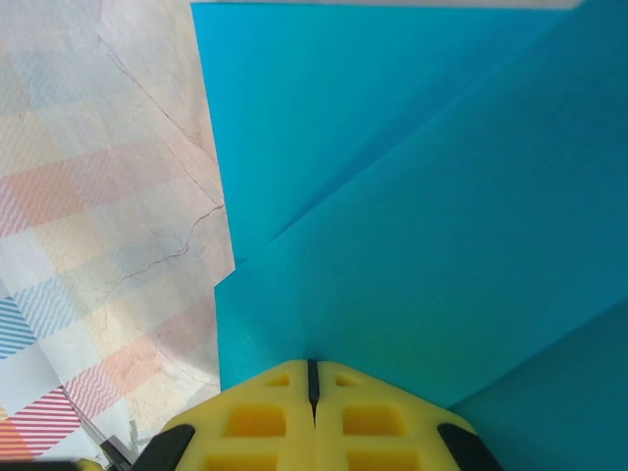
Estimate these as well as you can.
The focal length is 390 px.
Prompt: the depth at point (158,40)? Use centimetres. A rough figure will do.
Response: Point (158,40) appears at a camera distance of 8 cm.

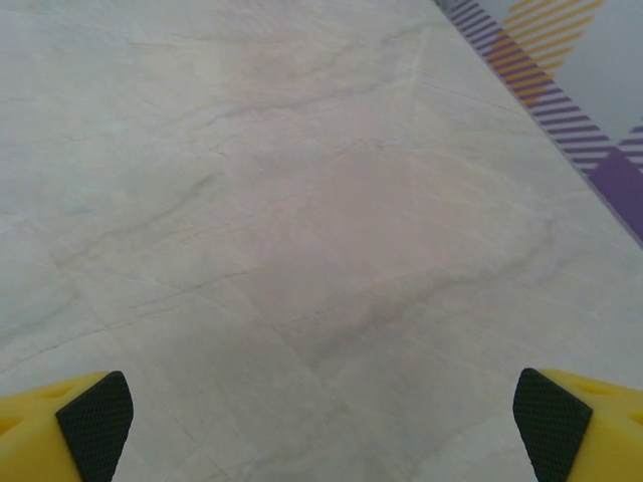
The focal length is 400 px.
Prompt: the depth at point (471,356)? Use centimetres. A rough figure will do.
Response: Point (471,356) appears at a camera distance of 19 cm.

